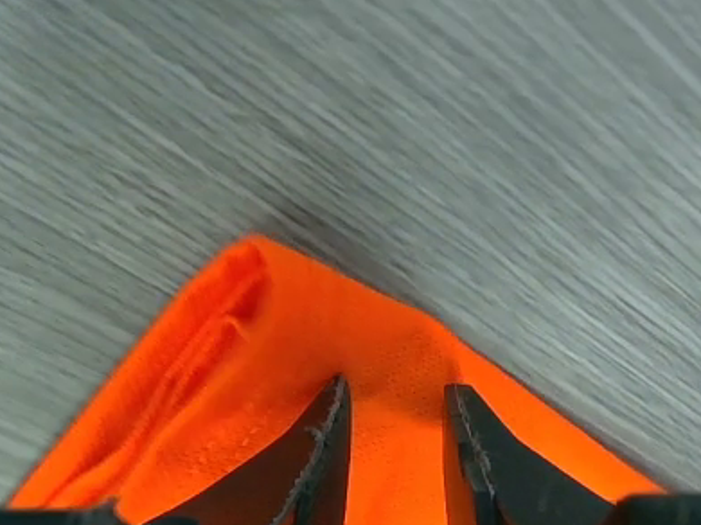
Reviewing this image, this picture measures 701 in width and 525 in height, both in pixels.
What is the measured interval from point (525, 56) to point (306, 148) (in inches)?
1.90

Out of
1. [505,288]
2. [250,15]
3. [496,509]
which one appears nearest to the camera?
[496,509]

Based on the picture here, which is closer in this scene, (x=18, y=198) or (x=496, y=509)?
(x=496, y=509)

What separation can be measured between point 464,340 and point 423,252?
0.077 feet

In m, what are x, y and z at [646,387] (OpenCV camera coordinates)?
(0.075, 0.031, 0.170)

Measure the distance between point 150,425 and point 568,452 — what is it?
0.10m

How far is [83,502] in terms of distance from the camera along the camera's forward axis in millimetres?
147

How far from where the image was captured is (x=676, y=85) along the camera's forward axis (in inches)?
5.94

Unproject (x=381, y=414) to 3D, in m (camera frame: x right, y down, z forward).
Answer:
(0.007, 0.033, 0.153)

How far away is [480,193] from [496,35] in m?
0.03

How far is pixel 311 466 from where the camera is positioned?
0.10 m

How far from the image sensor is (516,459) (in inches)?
3.76

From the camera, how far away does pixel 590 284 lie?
6.30 inches

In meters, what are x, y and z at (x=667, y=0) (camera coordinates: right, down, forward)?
(0.067, -0.055, 0.146)

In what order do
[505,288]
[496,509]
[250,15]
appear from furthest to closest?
[505,288] > [250,15] > [496,509]

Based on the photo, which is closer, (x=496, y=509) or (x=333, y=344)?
(x=496, y=509)

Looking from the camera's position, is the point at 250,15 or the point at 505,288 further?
the point at 505,288

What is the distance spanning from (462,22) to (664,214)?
0.212ft

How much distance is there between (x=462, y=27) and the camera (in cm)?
14.0

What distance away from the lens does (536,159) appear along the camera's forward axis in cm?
15.0

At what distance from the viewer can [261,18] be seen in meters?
0.13

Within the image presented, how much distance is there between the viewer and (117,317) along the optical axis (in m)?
0.14

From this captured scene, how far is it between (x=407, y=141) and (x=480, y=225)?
0.080 ft
